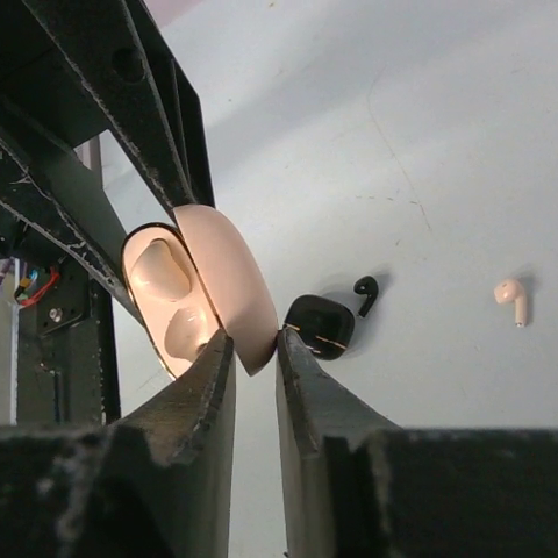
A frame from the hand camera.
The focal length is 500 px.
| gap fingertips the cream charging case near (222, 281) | 0.025 meters. |
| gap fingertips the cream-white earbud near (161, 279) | 0.033 meters. |
